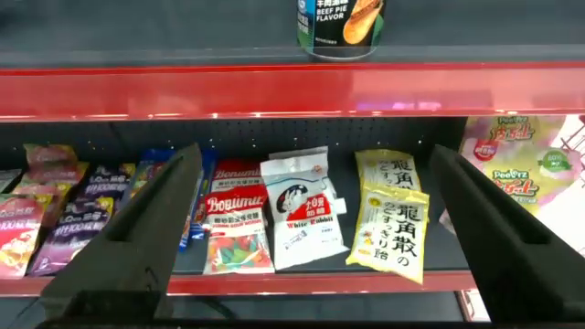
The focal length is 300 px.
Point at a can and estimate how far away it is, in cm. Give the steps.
Position in the image: (340, 24)
Endpoints: (297, 30), (381, 30)
Size in pixels = 381 − 297 = 84 px
Real size ≈ 6.1 cm
Depth = focal length × real size / size in pixels = 300 × 6.1 / 84 = 21.8 cm
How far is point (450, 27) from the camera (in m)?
0.241
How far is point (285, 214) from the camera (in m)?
0.573
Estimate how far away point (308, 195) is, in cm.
59.2
